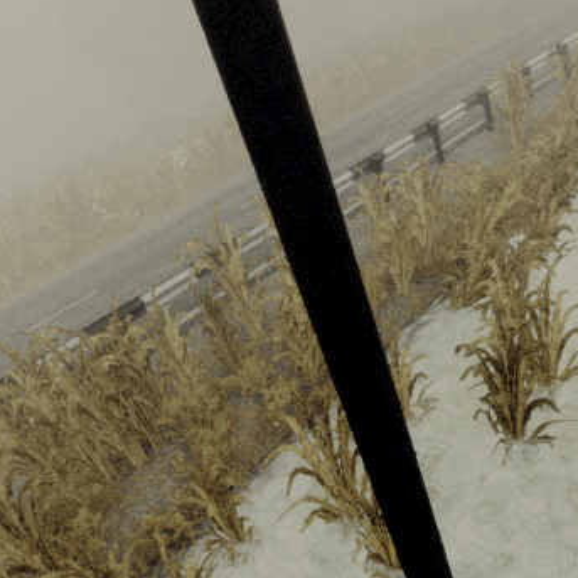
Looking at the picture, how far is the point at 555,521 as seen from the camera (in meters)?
4.39

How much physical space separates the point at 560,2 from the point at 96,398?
33627 millimetres

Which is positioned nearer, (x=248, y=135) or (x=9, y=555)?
(x=248, y=135)

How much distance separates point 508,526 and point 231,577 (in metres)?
2.64

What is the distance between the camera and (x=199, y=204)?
16409 mm

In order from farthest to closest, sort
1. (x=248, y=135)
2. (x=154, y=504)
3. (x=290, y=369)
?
(x=290, y=369) → (x=154, y=504) → (x=248, y=135)

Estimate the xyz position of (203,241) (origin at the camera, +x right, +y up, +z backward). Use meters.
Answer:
(-1.09, 0.56, -7.14)

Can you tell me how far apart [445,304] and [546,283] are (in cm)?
267

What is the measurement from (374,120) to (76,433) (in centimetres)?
1518

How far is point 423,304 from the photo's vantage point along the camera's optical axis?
7540mm

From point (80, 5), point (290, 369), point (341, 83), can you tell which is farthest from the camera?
point (80, 5)

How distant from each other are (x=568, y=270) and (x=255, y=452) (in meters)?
5.56

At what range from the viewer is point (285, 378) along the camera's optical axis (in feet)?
22.2

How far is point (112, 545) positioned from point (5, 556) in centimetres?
127

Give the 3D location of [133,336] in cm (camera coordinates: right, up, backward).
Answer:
(-169, -56, -604)

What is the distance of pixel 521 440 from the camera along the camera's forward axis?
481 centimetres

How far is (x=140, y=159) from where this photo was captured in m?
29.6

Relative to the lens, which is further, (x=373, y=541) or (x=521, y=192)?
(x=521, y=192)

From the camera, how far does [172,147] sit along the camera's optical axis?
34451mm

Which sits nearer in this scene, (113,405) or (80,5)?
(113,405)

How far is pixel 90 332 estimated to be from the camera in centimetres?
808
